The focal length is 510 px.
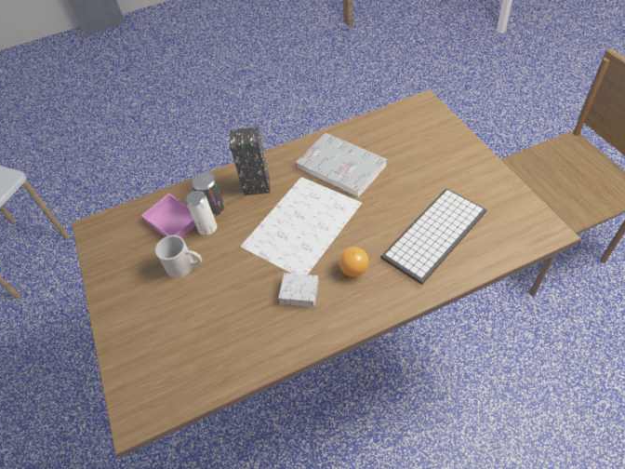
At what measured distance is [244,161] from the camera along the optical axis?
54.92 inches

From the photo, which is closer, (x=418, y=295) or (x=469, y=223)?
(x=418, y=295)

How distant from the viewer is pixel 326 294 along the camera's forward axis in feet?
4.183

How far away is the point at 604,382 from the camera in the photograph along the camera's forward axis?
196.5cm

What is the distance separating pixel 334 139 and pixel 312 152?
87mm

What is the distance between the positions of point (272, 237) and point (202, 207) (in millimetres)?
205

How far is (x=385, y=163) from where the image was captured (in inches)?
59.87

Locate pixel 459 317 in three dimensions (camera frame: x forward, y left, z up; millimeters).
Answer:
(2188, -635, -358)

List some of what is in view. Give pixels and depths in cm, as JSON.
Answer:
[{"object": "box", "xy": [250, 160], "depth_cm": 139.4}, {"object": "book", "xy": [341, 164], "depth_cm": 151.4}, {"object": "mug", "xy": [179, 261], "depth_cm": 130.5}]

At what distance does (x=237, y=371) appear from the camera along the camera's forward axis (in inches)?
46.12

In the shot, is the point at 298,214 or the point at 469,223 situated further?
the point at 298,214

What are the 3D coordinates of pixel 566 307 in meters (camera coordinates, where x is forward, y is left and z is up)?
(2.171, -1.088, -0.312)

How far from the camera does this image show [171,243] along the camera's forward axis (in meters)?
1.347

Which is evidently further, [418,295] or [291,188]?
[291,188]

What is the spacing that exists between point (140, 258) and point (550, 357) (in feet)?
5.336

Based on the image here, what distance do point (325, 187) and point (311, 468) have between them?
1.070m

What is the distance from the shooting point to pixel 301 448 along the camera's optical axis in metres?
1.918

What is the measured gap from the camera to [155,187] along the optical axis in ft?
9.309
